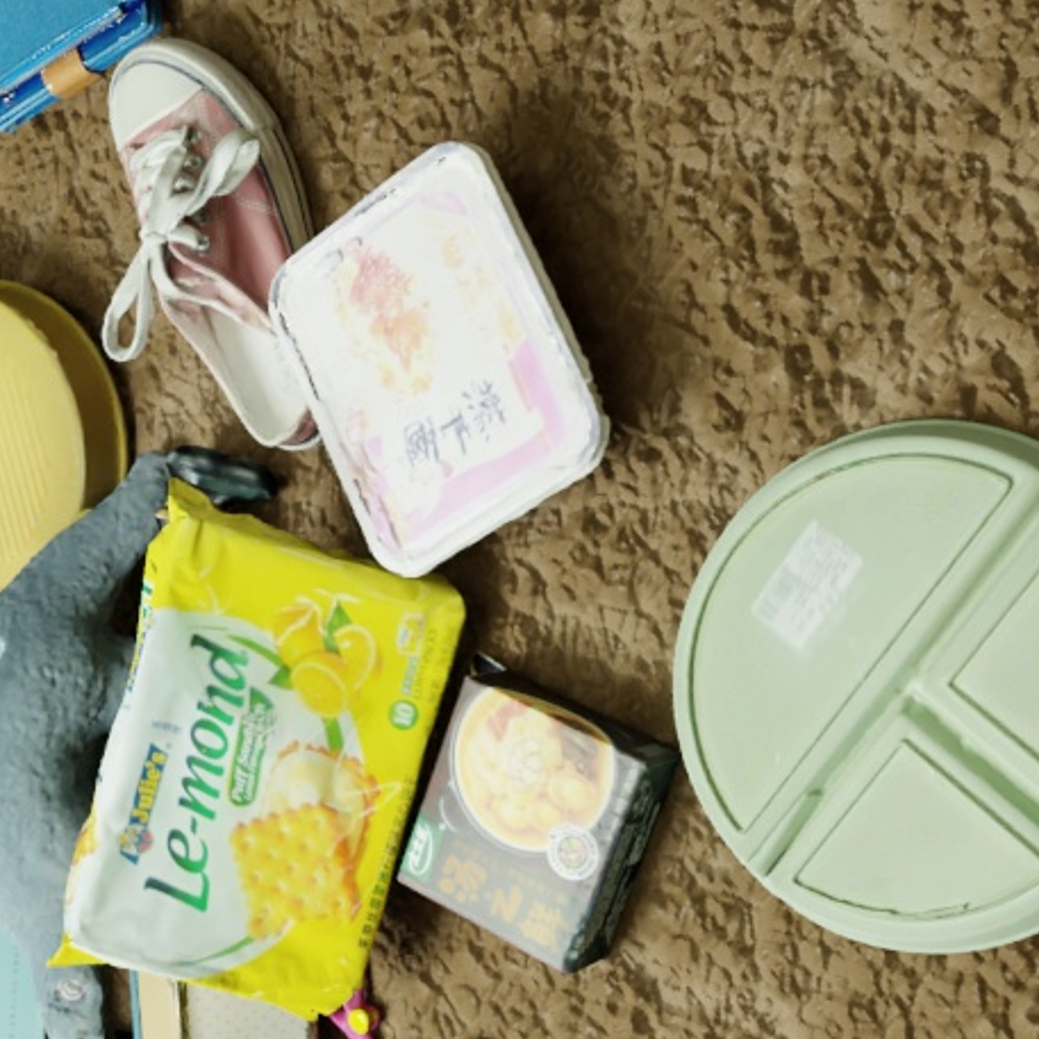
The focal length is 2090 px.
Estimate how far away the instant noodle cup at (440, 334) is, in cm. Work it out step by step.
Edge pixels: (363, 197), (516, 520)
Physical span ≈ 17.1 cm
Span in pixels = √((516 − 363)² + (520 − 197)²) = 357 px
Depth = focal length × physical span / span in pixels = 2090 × 17.1 / 357 = 100.1 cm
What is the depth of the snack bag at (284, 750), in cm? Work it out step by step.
Edge pixels: (311, 544), (205, 989)
Physical span ≈ 22.6 cm
Span in pixels = √((311 − 205)² + (989 − 544)²) = 457 px
Depth = focal length × physical span / span in pixels = 2090 × 22.6 / 457 = 103.4 cm
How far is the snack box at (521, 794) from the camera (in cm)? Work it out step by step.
Edge pixels: (596, 712), (508, 944)
Physical span ≈ 12.0 cm
Span in pixels = √((596 − 508)² + (944 − 712)²) = 248 px
Depth = focal length × physical span / span in pixels = 2090 × 12.0 / 248 = 101.1 cm
